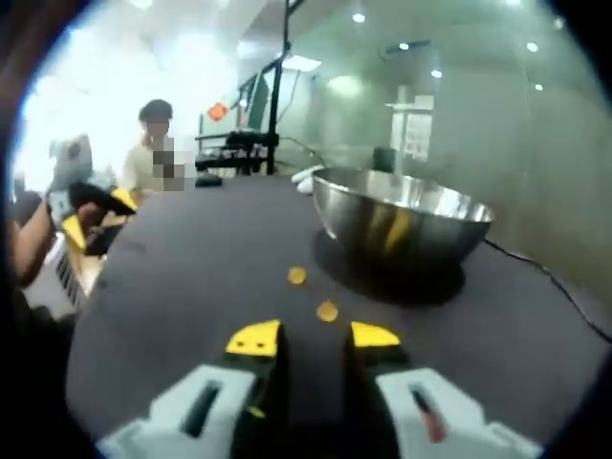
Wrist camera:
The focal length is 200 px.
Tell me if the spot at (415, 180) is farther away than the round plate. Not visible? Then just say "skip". skip
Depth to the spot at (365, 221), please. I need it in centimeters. 12.9 centimeters
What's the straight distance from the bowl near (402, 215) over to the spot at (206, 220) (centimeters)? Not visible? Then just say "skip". 28.7 centimeters
